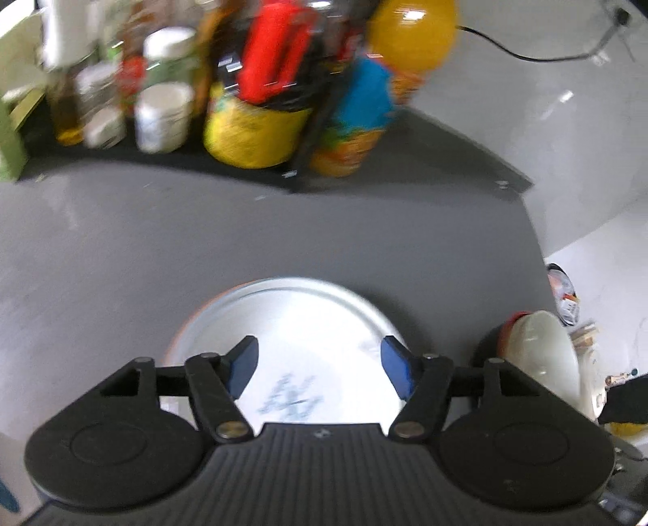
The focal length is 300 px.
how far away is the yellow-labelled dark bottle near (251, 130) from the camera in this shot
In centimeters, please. Its depth is about 25.3 cm.
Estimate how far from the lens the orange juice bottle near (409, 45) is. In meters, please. About 0.202 m.
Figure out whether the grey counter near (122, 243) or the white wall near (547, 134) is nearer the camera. The closer one is the grey counter.
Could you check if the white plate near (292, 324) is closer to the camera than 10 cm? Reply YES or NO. NO
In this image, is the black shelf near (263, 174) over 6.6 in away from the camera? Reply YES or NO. YES
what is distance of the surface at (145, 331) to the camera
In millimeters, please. Close to 227 mm.
